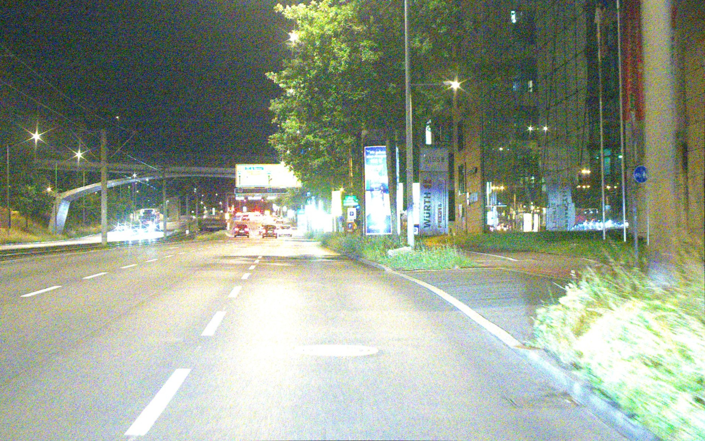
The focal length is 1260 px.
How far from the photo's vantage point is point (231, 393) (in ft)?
32.2

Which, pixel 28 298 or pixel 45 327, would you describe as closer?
pixel 45 327

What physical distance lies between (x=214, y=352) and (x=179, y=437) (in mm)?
4317

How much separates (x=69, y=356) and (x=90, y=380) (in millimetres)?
1599

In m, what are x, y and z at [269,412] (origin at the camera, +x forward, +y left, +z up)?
(9.00, 0.58, -1.40)

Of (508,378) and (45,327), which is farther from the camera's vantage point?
(45,327)

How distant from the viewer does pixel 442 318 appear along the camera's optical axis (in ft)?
53.0

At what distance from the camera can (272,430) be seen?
831 centimetres

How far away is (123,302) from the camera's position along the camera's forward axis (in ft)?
60.9

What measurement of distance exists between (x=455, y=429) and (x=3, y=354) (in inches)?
212

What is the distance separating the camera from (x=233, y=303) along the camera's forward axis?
61.0 feet

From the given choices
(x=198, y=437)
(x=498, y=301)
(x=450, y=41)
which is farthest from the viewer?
(x=450, y=41)

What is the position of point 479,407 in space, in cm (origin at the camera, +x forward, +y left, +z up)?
(929, -96, -140)

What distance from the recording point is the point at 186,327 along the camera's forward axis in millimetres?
14830

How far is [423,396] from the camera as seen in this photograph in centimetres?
971

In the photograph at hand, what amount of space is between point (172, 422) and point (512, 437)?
2.31 meters

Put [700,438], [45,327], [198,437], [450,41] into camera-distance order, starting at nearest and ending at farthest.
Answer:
[700,438]
[198,437]
[45,327]
[450,41]

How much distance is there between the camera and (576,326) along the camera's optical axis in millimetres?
11379

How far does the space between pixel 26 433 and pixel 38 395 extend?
163cm

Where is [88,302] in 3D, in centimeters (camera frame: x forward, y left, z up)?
(1841, 383, -126)

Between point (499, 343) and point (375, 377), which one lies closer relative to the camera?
point (375, 377)

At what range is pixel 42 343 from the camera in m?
13.1

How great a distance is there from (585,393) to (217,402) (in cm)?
281
